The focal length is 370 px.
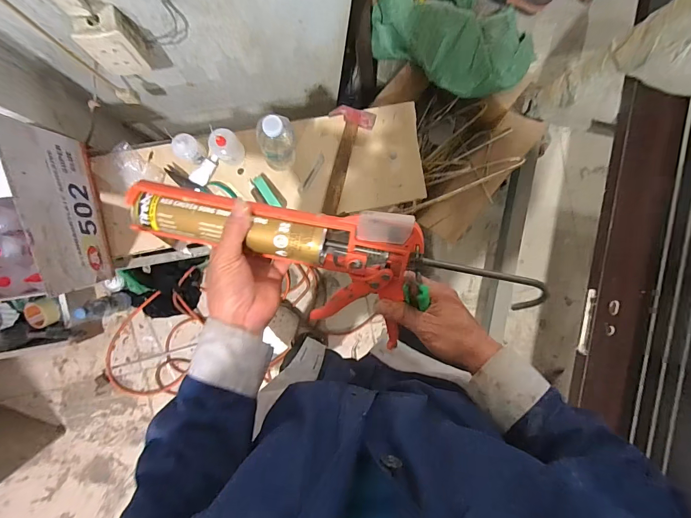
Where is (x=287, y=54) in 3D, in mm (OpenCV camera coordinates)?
(-123, -434, 782)

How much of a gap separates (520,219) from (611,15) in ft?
3.30

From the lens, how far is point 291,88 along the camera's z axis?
0.94 meters

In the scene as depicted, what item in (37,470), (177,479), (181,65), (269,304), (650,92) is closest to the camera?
(177,479)

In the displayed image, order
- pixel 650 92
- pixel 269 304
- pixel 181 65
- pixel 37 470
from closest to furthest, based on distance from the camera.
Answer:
pixel 269 304 < pixel 181 65 < pixel 650 92 < pixel 37 470

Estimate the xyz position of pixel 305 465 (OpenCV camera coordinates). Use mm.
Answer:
(-30, 153, 274)

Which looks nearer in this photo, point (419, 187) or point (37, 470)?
point (419, 187)

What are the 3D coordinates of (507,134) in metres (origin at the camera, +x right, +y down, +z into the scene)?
(0.452, -0.349, 1.031)

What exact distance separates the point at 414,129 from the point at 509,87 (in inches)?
17.53

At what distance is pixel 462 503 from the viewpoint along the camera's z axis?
0.21 metres

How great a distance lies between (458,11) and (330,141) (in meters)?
0.49

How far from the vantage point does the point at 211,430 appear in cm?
33.7

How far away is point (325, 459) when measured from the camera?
0.27m

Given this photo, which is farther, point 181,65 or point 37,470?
point 37,470

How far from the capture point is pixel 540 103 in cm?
105.7

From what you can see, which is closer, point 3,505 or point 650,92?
point 650,92

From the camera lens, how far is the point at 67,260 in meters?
0.60

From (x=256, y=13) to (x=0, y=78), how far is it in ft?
1.39

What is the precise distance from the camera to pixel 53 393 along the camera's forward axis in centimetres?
121.7

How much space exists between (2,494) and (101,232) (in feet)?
3.67

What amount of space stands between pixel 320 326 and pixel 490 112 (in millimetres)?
879

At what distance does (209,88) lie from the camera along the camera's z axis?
84.4cm

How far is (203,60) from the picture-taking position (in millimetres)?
719
